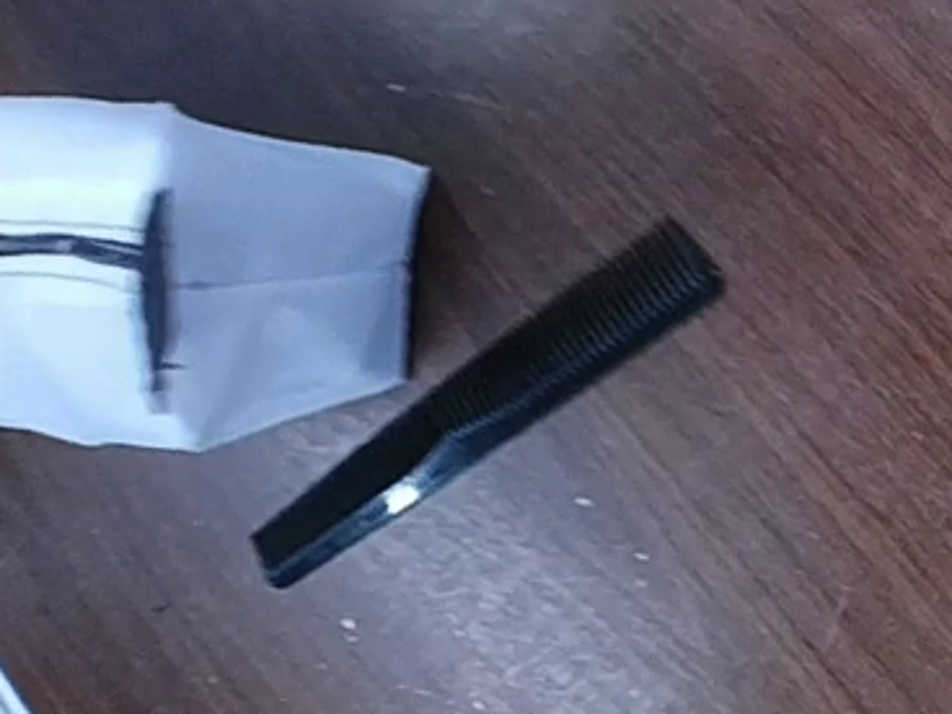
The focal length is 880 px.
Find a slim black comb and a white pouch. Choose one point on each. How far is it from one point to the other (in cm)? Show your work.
Slim black comb: at (660, 283), depth ~ 22.5 cm
White pouch: at (68, 270), depth ~ 18.0 cm
Difference across the image ~ 13.8 cm
Depth difference = 22.5 - 18.0 = 4.5 cm
Straight-line distance = sqrt(difference across the image**2 + depth difference**2) = sqrt(13.8**2 + 4.5**2) = 14.5 cm
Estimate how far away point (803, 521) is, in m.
0.217
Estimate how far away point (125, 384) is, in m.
0.184
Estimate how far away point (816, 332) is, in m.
0.213
